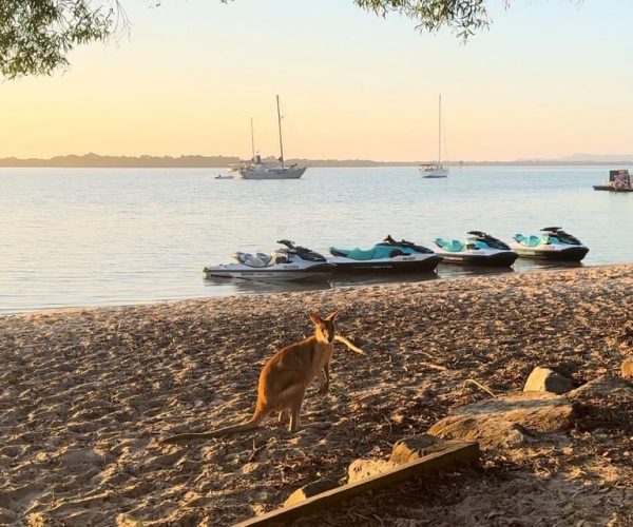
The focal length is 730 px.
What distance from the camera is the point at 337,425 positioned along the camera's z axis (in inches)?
247

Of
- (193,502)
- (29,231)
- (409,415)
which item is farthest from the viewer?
(29,231)

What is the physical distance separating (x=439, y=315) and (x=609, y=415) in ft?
22.9

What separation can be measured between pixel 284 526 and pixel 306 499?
31 cm

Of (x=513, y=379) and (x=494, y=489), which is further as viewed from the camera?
(x=513, y=379)

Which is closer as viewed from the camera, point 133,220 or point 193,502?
point 193,502

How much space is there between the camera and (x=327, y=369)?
6973 mm

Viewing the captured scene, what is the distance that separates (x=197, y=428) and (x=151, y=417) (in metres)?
0.69

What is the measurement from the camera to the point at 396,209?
7231 centimetres

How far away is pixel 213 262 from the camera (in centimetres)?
3206

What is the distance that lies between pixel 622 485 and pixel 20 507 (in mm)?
3886

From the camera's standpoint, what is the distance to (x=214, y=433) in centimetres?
592

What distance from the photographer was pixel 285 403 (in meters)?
6.12

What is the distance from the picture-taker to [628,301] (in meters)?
13.4

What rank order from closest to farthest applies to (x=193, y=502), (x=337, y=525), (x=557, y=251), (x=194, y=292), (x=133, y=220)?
(x=337, y=525) → (x=193, y=502) → (x=194, y=292) → (x=557, y=251) → (x=133, y=220)

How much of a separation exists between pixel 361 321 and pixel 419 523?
8.19 metres

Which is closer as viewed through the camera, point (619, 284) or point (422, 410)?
point (422, 410)

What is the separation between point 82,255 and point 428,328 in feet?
88.3

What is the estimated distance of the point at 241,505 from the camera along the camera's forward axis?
15.5 feet

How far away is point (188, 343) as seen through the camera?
10914 millimetres

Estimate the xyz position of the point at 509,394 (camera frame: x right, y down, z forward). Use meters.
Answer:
(1.75, 1.19, 6.66)

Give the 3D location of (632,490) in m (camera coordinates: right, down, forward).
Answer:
(1.81, 1.30, 4.20)

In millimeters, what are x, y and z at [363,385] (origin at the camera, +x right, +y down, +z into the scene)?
(499, 1294, 7781)
